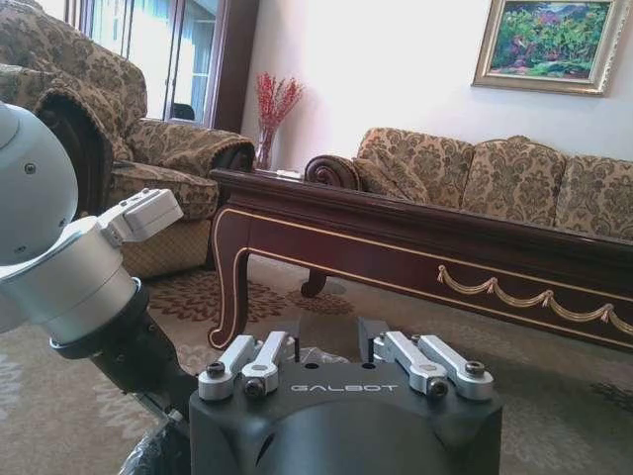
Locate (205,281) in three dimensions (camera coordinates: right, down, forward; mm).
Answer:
(-464, 182, 1690)

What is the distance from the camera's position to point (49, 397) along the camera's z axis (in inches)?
30.83

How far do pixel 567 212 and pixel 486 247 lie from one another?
1.82m

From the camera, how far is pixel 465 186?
2.48m

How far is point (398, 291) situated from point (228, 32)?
2740 millimetres

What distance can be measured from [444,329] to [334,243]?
90.9 centimetres

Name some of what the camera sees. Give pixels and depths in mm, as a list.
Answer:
- table (445, 248): 870 mm

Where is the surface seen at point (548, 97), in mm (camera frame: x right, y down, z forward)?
(1567, -942, 2540)

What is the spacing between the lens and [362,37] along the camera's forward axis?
9.585ft

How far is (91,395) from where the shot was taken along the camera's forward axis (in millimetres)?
814

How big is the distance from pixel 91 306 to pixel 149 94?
135.24 inches

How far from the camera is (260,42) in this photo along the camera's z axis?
321.6 cm

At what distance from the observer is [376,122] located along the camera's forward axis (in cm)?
295.2

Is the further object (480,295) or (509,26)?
(509,26)

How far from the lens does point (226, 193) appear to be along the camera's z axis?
5.472 feet

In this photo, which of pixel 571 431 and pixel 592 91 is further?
pixel 592 91

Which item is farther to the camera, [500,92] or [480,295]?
[500,92]

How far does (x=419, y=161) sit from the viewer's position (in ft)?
8.36
